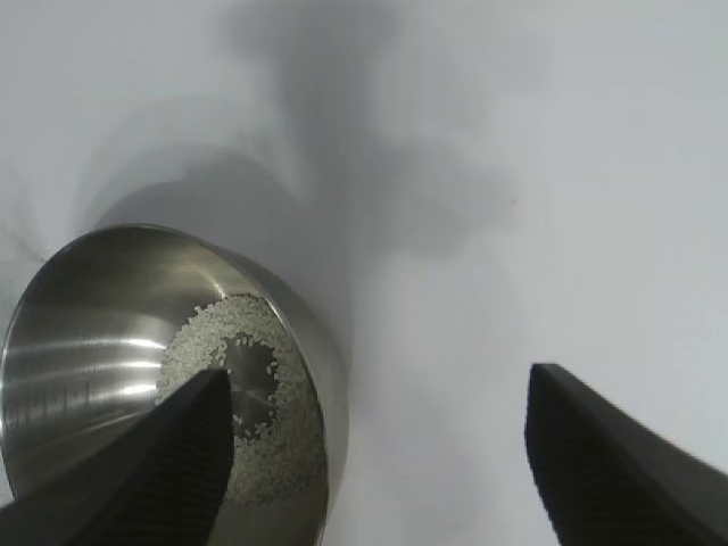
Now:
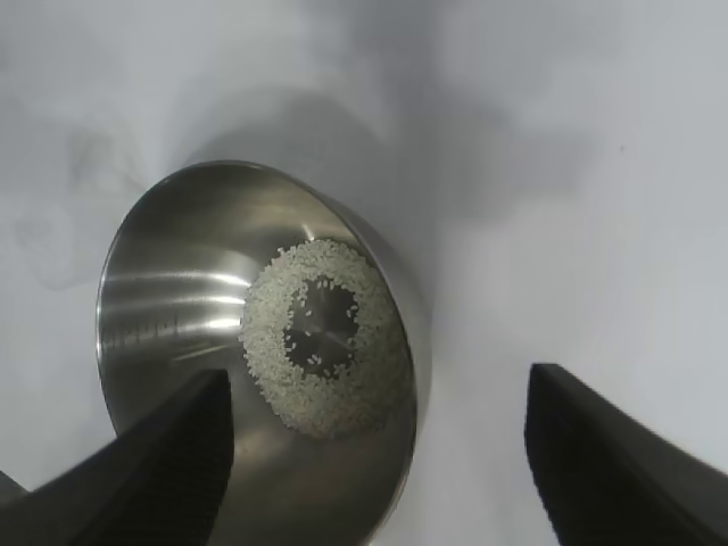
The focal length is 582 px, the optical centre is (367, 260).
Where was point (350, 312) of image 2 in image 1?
[270, 368]
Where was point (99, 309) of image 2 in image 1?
[2, 385]
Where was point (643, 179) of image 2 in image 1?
[534, 228]
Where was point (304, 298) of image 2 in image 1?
[223, 357]
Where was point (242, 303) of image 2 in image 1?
[158, 366]
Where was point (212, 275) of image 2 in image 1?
[124, 340]
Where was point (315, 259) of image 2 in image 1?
[233, 316]
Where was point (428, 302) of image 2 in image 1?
[345, 354]
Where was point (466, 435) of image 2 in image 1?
[389, 486]
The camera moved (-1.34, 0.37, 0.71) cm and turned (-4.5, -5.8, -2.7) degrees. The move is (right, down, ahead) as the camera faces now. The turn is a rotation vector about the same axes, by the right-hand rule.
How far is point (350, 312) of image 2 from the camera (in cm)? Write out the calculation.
Match in image 1: (270, 368)
Lens distortion: small
Corrected for the turn = (270, 368) rotated by (4.5, 5.8, 2.7) degrees = (327, 317)
Parallax in x = 327 - 350 = -23 px
Pixels from centre = 327 - 367 = -40 px
Depth = (focal length * move right - pixels from centre * move ahead) / parallax = (582 * (-1.34) - (-40) * 0.71) / (-23) = (-779.88 - (-28.4)) / (-23) = -751.48 / (-23) = 32.7 cm
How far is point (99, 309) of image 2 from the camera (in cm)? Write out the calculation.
Match in image 1: (2, 385)
Lens distortion: small
Corrected for the turn = (2, 385) rotated by (4.5, 5.8, 2.7) degrees = (79, 318)
Parallax in x = 79 - 99 = -20 px
Pixels from centre = 79 - 367 = -288 px
Depth = (focal length * move right - pixels from centre * move ahead) / parallax = (582 * (-1.34) - (-288) * 0.71) / (-20) = (-779.88 - (-204.48)) / (-20) = -575.4 / (-20) = 28.8 cm
